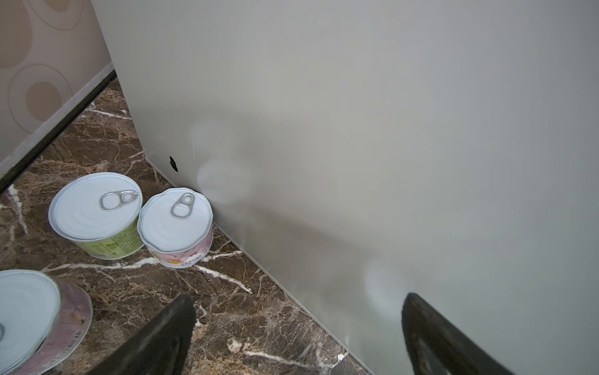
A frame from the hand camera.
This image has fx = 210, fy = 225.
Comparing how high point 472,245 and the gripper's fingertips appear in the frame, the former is higher.
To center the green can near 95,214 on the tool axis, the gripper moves 0.205 metres to the left and 0.032 metres down.
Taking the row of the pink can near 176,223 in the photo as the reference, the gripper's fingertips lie below it.
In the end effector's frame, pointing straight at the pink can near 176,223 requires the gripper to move down.
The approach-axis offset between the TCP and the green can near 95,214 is 0.122 metres.
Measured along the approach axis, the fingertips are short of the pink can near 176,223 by 0.134 metres.
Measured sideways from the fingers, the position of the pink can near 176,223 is 0.133 metres to the left.
